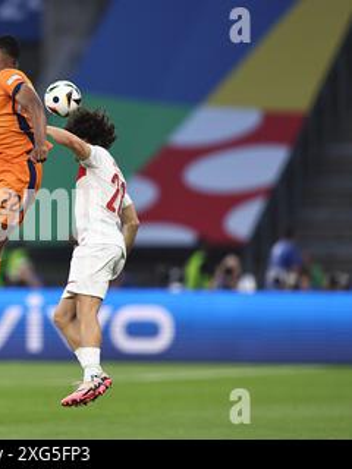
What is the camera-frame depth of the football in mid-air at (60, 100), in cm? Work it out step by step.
Edge pixels: (43, 98), (82, 98)
Real size across the view ≈ 28.9 cm
Apparent size = 82 - 43 = 39 px
Focal length ≈ 1750 px
Depth = focal length · real size / apparent size = 1750 · 28.9 / 39 = 1296.8 cm
